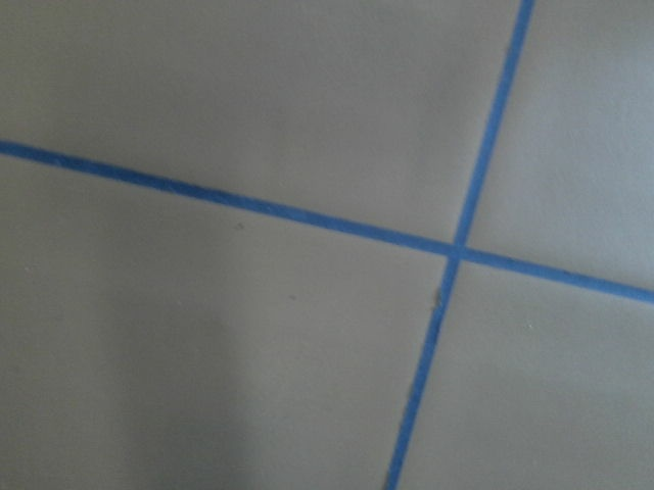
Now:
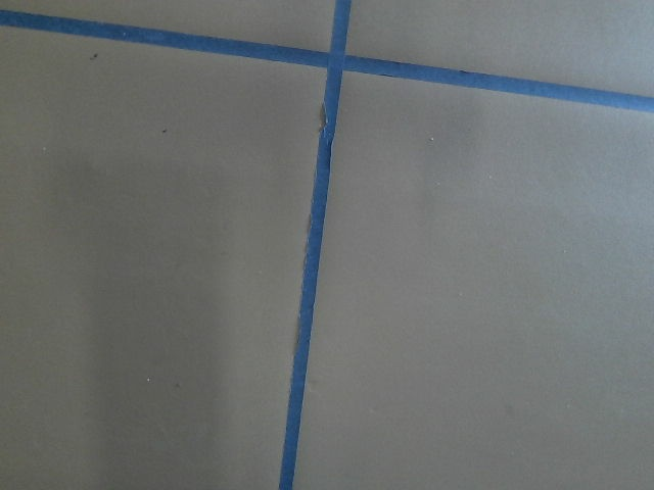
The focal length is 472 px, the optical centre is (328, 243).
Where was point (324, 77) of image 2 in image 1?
[444, 264]
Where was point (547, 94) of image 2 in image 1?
[635, 297]
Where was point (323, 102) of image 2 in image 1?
[439, 286]
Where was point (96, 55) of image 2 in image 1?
[241, 225]
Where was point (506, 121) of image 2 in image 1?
[596, 317]
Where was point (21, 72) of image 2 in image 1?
[169, 233]
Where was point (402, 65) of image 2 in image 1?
[513, 261]
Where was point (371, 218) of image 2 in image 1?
[466, 390]
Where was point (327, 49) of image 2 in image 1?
[450, 240]
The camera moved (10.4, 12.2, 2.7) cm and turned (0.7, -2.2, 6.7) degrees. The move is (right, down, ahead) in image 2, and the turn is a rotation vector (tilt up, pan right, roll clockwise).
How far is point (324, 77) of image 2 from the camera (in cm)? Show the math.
In image 1: (444, 264)
Lens distortion: small
Corrected for the turn = (444, 264) rotated by (-0.7, 2.2, -6.7) degrees = (465, 255)
Parallax in y = 255 - 77 = 178 px
Pixels from centre = 255 - 243 = 12 px
Depth = (focal length · move down - pixels from centre · move ahead) / parallax = (472 · 12.2 - 12 · 2.7) / 178 = (5758.4 - 32.4) / 178 = 5726 / 178 = 32.2 cm
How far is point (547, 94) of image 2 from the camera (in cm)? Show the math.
In image 1: (635, 297)
Lens distortion: small
Corrected for the turn = (635, 297) rotated by (-0.7, 2.2, -6.7) degrees = (666, 266)
Parallax in y = 266 - 94 = 172 px
Pixels from centre = 266 - 243 = 23 px
Depth = (focal length · move down - pixels from centre · move ahead) / parallax = (472 · 12.2 - 23 · 2.7) / 172 = (5758.4 - 62.1) / 172 = 5696.3 / 172 = 33.1 cm
